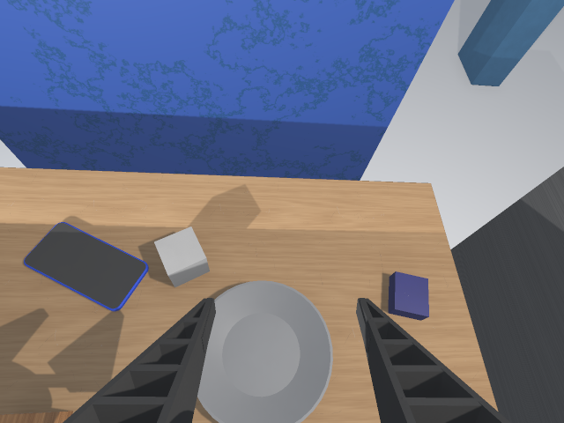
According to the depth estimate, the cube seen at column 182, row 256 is 42.0 cm from the camera.
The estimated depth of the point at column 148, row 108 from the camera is 73.2 cm.
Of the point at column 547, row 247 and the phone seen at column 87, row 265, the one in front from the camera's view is the phone seen at column 87, row 265.
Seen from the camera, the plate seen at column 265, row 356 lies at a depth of 41.5 cm.
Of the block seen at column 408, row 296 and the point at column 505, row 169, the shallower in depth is the block seen at column 408, row 296.
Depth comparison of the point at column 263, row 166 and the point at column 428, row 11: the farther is the point at column 263, row 166.
